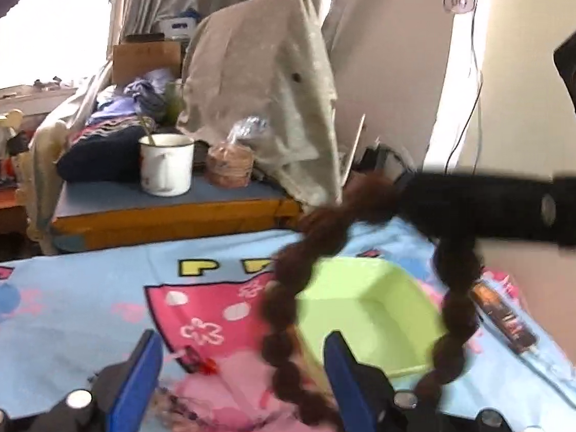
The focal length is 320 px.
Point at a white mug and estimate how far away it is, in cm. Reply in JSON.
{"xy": [166, 161], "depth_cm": 45.2}
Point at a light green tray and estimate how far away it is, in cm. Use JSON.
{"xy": [389, 324], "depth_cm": 35.2}
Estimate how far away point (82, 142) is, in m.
0.49
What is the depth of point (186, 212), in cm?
48.9
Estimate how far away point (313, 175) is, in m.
0.55
